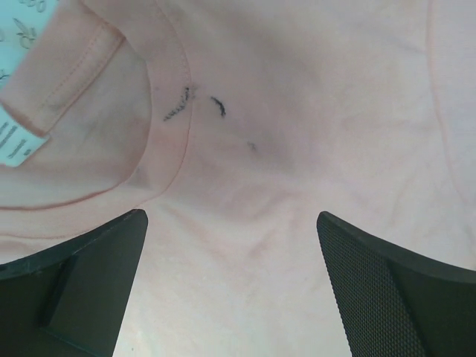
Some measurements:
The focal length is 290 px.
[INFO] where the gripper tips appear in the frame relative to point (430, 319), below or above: above
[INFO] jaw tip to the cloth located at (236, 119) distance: 5.3 centimetres
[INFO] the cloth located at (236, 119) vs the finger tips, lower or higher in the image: higher
